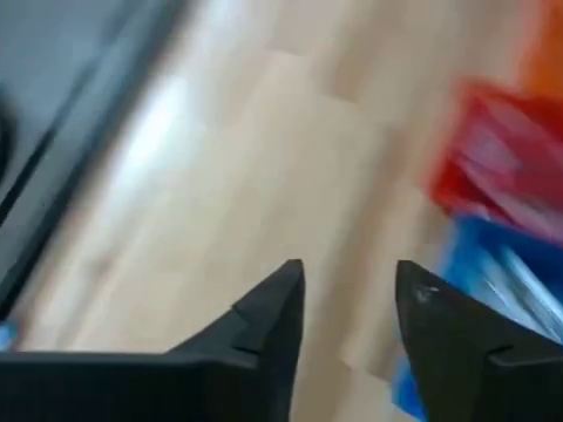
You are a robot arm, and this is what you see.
Which is the closer of the two, point x=156, y=47 or point x=353, y=382?
point x=353, y=382
I'd like the distance from the camera to point x=87, y=190.
approx. 48.0 centimetres
hey which is further back, point x=168, y=222 or point x=557, y=209
point x=168, y=222
